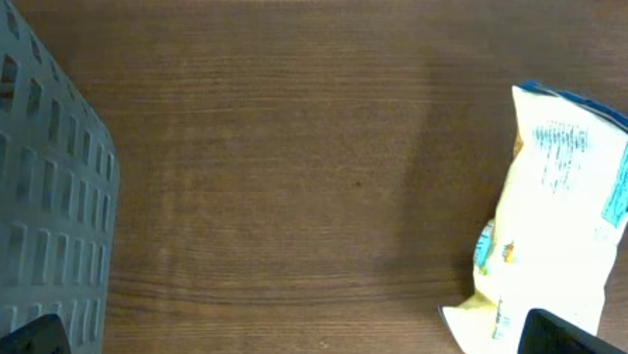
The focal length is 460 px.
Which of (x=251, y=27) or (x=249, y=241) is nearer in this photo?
(x=249, y=241)

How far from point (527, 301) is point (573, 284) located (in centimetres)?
3.5

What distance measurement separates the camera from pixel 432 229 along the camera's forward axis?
0.375 meters

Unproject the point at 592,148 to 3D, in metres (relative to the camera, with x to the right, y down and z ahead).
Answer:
(0.196, -0.020, 0.327)

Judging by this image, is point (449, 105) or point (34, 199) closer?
point (34, 199)

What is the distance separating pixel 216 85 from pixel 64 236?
0.633 ft

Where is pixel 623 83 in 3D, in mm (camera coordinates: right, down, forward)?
(269, -81, 404)

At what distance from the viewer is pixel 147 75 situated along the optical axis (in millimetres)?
409

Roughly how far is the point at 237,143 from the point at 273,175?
4.3 centimetres

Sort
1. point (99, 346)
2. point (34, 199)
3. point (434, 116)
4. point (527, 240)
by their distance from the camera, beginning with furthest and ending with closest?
point (434, 116)
point (99, 346)
point (527, 240)
point (34, 199)

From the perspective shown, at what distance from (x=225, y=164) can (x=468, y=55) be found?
23.5 centimetres

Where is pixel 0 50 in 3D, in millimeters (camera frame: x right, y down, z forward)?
(-133, -54, 188)

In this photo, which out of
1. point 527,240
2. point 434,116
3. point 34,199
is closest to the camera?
point 34,199

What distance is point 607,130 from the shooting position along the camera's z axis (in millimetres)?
330

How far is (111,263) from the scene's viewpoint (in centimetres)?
36.9

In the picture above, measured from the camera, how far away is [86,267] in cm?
30.8

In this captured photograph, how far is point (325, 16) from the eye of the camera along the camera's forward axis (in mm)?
423

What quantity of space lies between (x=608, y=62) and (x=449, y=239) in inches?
8.52

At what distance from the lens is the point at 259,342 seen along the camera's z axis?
354 mm

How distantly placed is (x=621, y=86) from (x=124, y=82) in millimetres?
439

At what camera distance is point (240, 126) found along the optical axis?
0.397 meters

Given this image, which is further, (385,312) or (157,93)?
(157,93)

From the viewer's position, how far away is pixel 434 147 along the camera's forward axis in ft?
1.284
